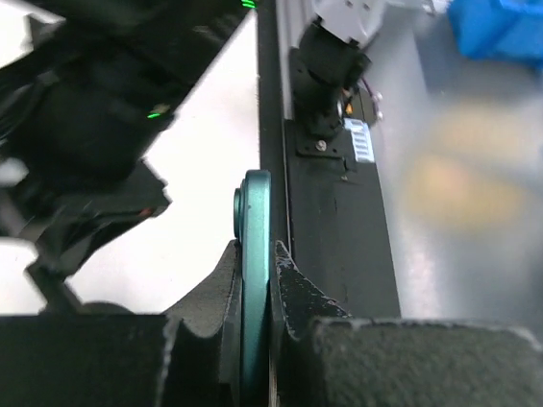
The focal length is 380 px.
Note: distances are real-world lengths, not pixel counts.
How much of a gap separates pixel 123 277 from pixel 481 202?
1.639 ft

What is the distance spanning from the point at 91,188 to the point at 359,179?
418mm

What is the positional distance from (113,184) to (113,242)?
0.915 ft

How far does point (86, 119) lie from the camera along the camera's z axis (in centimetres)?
14.3

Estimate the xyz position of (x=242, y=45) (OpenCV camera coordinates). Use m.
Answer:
(-0.045, -0.247, 0.588)

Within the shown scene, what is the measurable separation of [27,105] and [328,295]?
0.371 meters

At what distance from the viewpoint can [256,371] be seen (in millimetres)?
94

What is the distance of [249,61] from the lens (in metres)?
0.577

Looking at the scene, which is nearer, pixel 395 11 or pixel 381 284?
pixel 381 284

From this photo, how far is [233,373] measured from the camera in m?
0.070

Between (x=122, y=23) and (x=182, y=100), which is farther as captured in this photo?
(x=182, y=100)

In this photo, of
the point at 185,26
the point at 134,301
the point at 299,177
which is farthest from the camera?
the point at 299,177

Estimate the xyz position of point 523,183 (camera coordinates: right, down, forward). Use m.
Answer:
(0.392, -0.031, 0.590)

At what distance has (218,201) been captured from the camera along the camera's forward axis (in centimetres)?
46.8

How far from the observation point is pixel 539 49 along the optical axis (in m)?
0.684

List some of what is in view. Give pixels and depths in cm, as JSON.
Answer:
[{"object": "black rail", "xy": [333, 238], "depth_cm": 47.6}]

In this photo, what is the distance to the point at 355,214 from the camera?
497mm

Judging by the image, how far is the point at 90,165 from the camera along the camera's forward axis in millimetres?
152
